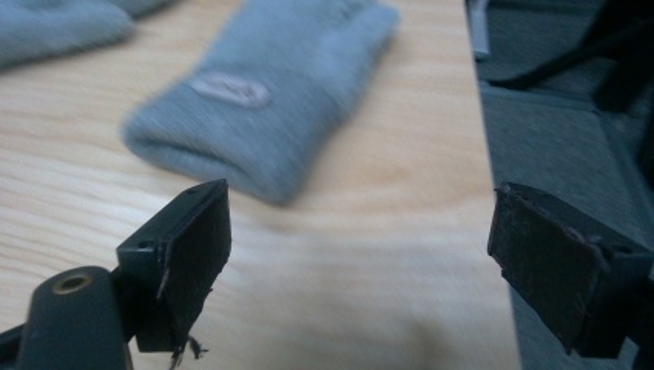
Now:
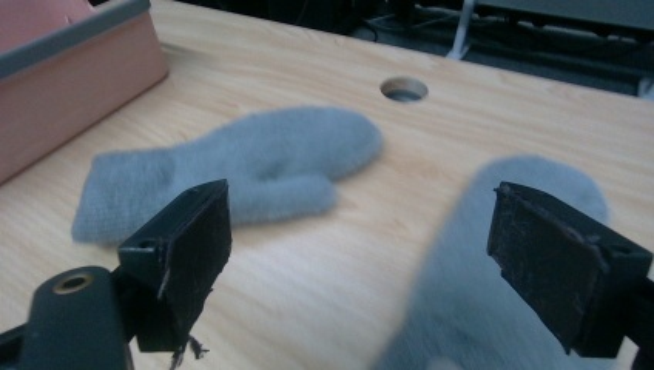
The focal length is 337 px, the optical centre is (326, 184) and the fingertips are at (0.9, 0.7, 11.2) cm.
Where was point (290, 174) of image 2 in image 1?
[74, 4]
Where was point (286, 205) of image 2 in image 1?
[71, 32]
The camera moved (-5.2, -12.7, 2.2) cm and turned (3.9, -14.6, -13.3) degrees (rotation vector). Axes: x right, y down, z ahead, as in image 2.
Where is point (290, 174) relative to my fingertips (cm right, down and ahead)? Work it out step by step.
Match in image 1: (74, 4)
Lens distortion: small
With the camera's turn undone = (74, 4) rotated by (-3.9, 14.6, 13.3) degrees = (230, 16)
Shift in y = 16 - 174 = -158 px
Pixels from centre = 16 - 184 = -168 px
Depth = (focal length × move down - pixels from centre × move ahead) / shift = (337 × (-12.7) - (-168) × 2.2) / (-158) = (-4279.9 - (-369.6)) / (-158) = -3910.3 / (-158) = 24.7 cm
Right of the camera = (x - centre x) × depth / focal length = (290 - 326) × 24.7 / 337 = -2.6 cm
Down from the camera = (y - centre y) × depth / focal length = (174 - 184) × 24.7 / 337 = -0.7 cm
From the fingertips = (right, down, depth) - fingertips = (-2.6, -0.7, 24.7) - (0.9, 0.7, 11.2) = (-3.5, -1.4, 13.5) cm
Is that point where the fingertips would close? no
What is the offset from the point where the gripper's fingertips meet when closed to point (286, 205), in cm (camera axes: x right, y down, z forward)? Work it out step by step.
Match in image 1: (71, 32)
Lens distortion: small
With the camera's turn undone = (71, 32) rotated by (-3.9, 14.6, 13.3) degrees = (222, 39)
Shift in y = 39 - 205 = -166 px
Pixels from centre = 39 - 184 = -145 px
Depth = (focal length × move down - pixels from centre × move ahead) / shift = (337 × (-12.7) - (-145) × 2.2) / (-166) = (-4279.9 - (-319)) / (-166) = -3960.9 / (-166) = 23.9 cm
Right of the camera = (x - centre x) × depth / focal length = (286 - 326) × 23.9 / 337 = -2.8 cm
Down from the camera = (y - centre y) × depth / focal length = (205 - 184) × 23.9 / 337 = 1.5 cm
From the fingertips = (right, down, depth) - fingertips = (-2.8, 1.5, 23.9) - (0.9, 0.7, 11.2) = (-3.7, 0.8, 12.7) cm
Is that point where the fingertips would close? no
